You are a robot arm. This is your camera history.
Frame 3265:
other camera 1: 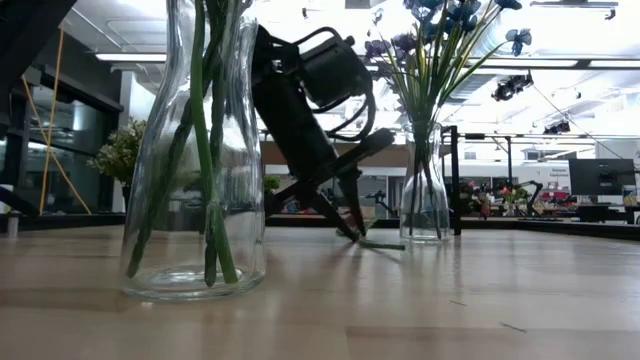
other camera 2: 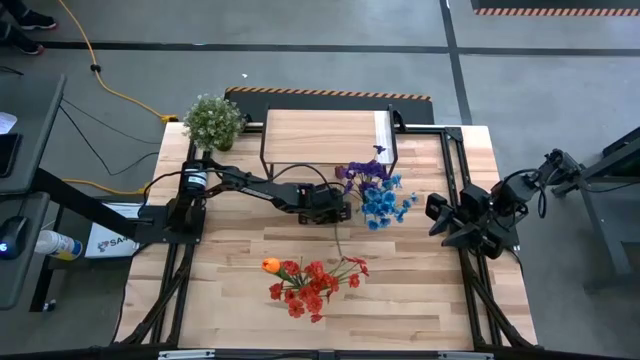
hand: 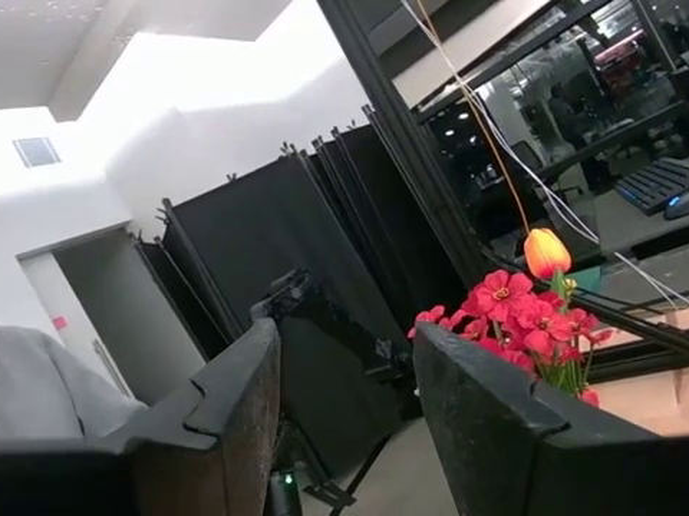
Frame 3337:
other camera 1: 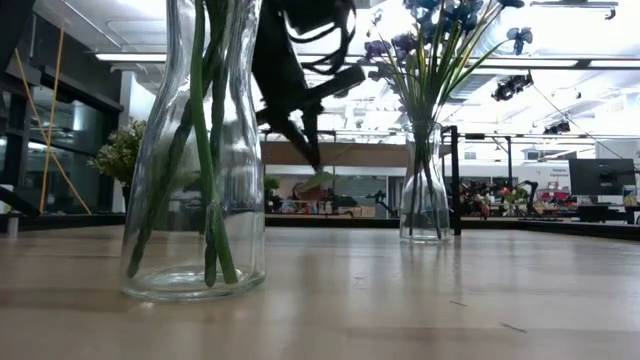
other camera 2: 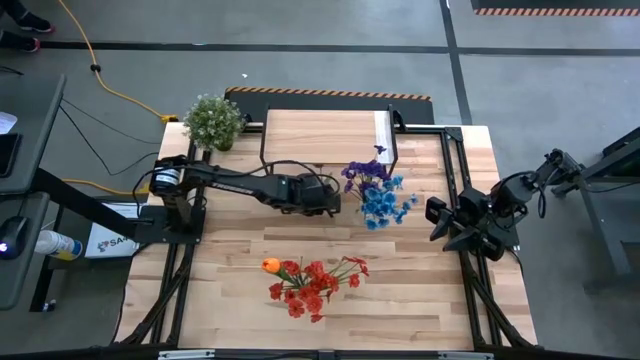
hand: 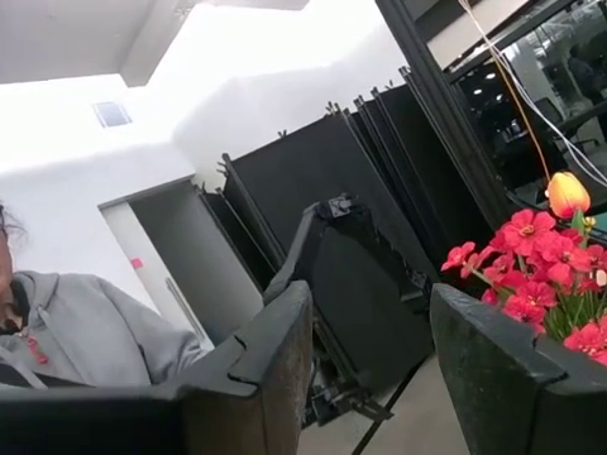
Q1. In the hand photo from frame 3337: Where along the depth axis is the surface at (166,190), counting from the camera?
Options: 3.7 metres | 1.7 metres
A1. 3.7 metres

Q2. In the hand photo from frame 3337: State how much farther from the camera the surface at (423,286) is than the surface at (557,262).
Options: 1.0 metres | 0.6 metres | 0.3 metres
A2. 0.6 metres

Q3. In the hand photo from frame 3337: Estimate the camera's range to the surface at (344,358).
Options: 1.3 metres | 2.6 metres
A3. 2.6 metres

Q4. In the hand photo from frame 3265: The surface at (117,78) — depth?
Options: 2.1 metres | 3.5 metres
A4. 3.5 metres

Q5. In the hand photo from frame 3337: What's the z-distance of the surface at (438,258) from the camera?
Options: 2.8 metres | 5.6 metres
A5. 2.8 metres

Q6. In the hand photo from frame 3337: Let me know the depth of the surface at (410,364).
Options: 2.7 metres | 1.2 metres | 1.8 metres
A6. 2.7 metres

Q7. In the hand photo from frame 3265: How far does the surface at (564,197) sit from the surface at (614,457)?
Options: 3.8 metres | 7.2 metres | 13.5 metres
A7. 3.8 metres

